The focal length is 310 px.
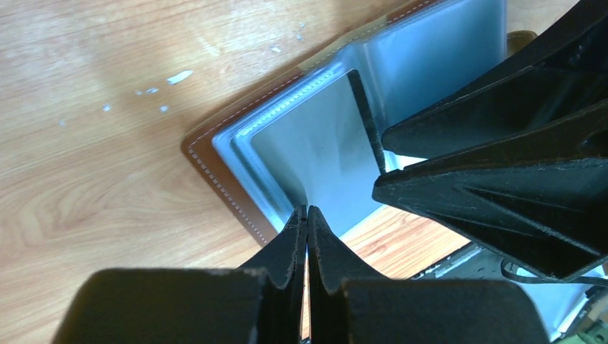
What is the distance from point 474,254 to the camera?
29.4 centimetres

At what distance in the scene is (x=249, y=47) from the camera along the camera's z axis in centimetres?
11.8

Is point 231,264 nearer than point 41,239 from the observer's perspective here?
No

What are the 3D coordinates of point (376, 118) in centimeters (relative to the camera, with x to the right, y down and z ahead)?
(3.3, -2.8, 15.2)

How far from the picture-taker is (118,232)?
0.13 metres

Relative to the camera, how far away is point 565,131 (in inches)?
3.56

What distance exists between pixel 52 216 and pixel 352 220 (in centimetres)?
14.0

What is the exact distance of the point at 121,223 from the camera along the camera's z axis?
0.13m

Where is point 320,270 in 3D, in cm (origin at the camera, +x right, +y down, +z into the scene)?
(0.3, 2.3, 7.5)

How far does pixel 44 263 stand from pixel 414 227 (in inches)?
8.37

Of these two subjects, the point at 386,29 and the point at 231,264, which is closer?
the point at 386,29

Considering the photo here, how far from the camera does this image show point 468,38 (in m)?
0.15

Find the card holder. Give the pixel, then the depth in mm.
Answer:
(204, 161), 131 mm

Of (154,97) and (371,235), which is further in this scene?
(371,235)

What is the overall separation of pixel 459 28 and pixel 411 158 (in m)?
0.07

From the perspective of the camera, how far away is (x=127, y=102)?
0.357 feet

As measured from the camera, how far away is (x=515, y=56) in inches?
4.82

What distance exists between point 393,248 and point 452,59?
13.7cm
